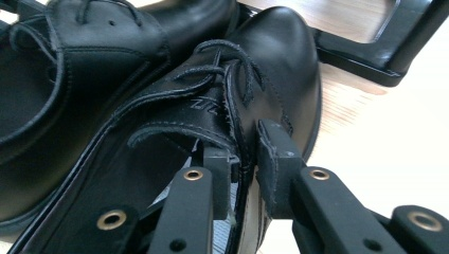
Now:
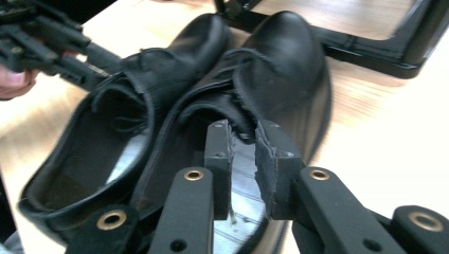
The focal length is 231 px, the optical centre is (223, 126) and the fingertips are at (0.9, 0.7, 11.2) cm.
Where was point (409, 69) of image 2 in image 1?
[393, 77]
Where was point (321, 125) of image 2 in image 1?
[311, 137]
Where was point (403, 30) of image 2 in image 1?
[384, 35]
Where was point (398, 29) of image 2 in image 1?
[378, 33]
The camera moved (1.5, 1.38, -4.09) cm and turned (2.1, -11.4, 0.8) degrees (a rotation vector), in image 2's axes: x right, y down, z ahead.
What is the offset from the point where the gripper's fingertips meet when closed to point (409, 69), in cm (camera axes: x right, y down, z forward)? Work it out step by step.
Same point in image 1: (393, 77)
Lens distortion: small
Corrected for the turn = (393, 77) rotated by (-2.1, 11.4, -0.8) degrees = (474, 74)
Parallax in x = 474 - 409 = 65 px
Pixels from centre = 474 - 223 = 251 px
Depth = (focal length * move right - pixels from centre * move ahead) / parallax = (231 * 1.5 - 251 * (-4.09)) / 65 = (346.5 - (-1026.59)) / 65 = 1373.09 / 65 = 21.1 cm
Right of the camera = (x - centre x) * depth / focal length = (409 - 223) * 21.1 / 231 = 17.0 cm
Down from the camera = (y - centre y) * depth / focal length = (69 - 126) * 21.1 / 231 = -5.2 cm
From the fingertips = (right, down, depth) - fingertips = (17.0, -5.2, 21.1) - (0.9, 0.7, 11.2) = (16.1, -5.9, 9.9) cm
Between the fingers? no
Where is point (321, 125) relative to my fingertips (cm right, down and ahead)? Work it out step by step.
Same point in image 1: (311, 137)
Lens distortion: small
Corrected for the turn = (311, 137) rotated by (-2.1, 11.4, -0.8) degrees = (369, 145)
Parallax in x = 369 - 321 = 48 px
Pixels from centre = 369 - 223 = 146 px
Depth = (focal length * move right - pixels from centre * move ahead) / parallax = (231 * 1.5 - 146 * (-4.09)) / 48 = (346.5 - (-597.14)) / 48 = 943.64 / 48 = 19.7 cm
Right of the camera = (x - centre x) * depth / focal length = (321 - 223) * 19.7 / 231 = 8.4 cm
Down from the camera = (y - centre y) * depth / focal length = (125 - 126) * 19.7 / 231 = -0.1 cm
From the fingertips = (right, down, depth) - fingertips = (8.4, -0.1, 19.7) - (0.9, 0.7, 11.2) = (7.5, -0.8, 8.5) cm
Between the fingers? no
